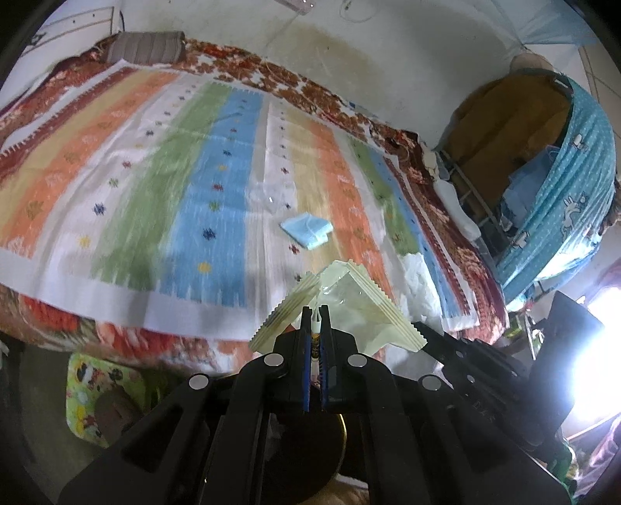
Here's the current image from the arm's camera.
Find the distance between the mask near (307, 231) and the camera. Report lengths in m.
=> The distance between the lens and the mask near (307, 231) is 0.424 metres.
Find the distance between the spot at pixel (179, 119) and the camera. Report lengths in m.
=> The distance between the lens and the spot at pixel (179, 119) is 0.445 metres.
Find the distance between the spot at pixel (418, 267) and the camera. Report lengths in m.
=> The distance between the lens and the spot at pixel (418, 267) is 0.173 metres.
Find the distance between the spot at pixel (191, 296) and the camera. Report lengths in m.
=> The distance between the lens and the spot at pixel (191, 296) is 0.270 metres.
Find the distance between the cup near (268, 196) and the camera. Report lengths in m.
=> The distance between the lens and the cup near (268, 196) is 0.454 metres.
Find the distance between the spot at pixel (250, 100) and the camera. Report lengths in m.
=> The distance between the lens and the spot at pixel (250, 100) is 0.672 metres.
